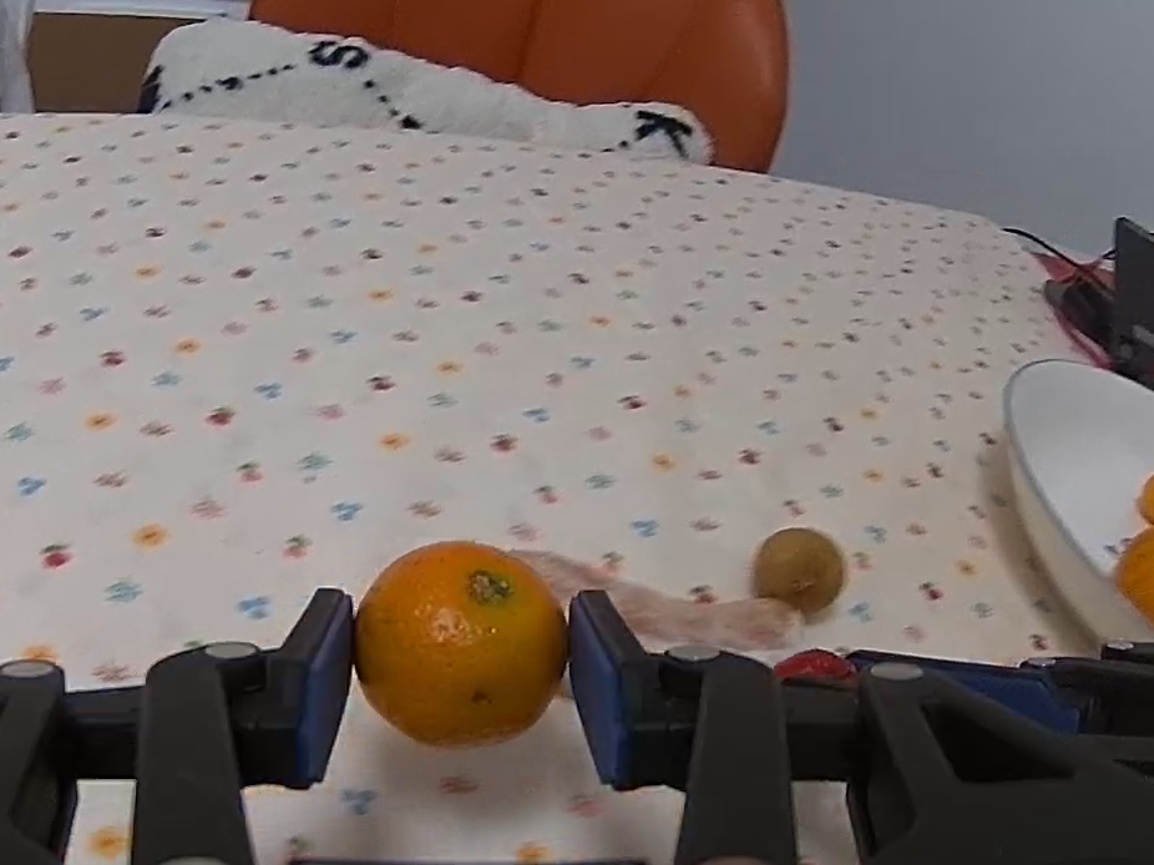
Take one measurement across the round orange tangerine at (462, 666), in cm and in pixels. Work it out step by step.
True size ≈ 3.4 cm
Edge pixels: (462, 541), (462, 747)
Apparent size = 747 - 541 = 206 px
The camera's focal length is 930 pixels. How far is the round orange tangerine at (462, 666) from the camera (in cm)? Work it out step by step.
Depth = focal length × true size / apparent size = 930 × 3.4 / 206 = 15.3 cm
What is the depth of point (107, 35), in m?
1.42
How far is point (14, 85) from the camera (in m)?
1.35
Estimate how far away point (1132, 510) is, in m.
0.33
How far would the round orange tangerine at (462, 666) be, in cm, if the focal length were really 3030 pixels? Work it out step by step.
Depth = focal length × true size / apparent size = 3030 × 3.4 / 206 = 50.0 cm
